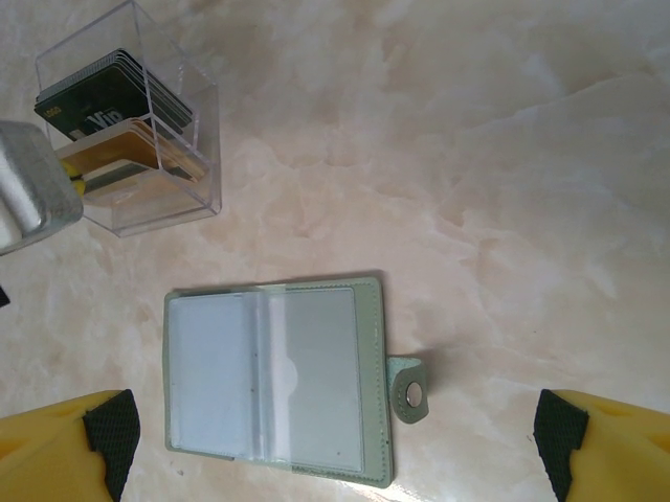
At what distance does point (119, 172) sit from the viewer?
24.1 centimetres

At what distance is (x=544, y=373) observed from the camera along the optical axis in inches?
6.96

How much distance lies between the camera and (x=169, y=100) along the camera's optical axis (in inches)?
9.95

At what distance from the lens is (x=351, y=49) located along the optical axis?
0.775 feet

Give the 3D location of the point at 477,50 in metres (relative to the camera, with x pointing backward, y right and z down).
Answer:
(-0.202, 0.071, -0.101)

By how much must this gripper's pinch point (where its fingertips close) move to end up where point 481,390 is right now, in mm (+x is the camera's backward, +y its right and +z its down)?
(-95, 66, 27)

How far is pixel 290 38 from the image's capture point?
0.258 m

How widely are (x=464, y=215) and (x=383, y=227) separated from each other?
42 mm

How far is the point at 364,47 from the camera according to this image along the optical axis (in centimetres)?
23.2

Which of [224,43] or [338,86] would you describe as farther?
[224,43]

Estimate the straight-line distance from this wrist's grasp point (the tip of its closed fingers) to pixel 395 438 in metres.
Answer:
0.127

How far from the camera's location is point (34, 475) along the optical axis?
0.064m

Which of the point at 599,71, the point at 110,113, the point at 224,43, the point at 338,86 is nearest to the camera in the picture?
the point at 599,71

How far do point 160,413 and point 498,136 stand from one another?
0.892 feet

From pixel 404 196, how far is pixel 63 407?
171 mm

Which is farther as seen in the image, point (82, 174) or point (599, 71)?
point (82, 174)

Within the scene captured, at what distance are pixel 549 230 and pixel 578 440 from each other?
0.123m

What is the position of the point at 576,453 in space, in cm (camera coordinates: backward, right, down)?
(-7.9, 4.7, 3.8)

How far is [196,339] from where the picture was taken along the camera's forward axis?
10.57 inches

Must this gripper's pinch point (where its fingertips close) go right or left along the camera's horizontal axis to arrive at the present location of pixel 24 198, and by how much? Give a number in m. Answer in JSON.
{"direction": "left", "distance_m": 0.107}

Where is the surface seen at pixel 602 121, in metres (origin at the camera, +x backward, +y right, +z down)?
(-0.175, 0.115, -0.057)

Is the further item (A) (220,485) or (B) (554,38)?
(A) (220,485)

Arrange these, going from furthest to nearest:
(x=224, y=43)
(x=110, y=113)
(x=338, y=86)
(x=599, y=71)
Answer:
(x=224, y=43), (x=110, y=113), (x=338, y=86), (x=599, y=71)

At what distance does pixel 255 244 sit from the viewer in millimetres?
256

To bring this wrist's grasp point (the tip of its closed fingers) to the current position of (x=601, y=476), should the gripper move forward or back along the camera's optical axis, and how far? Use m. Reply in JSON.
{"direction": "back", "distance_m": 0.021}

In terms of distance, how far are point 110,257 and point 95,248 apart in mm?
21

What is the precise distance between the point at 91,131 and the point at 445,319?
0.259m
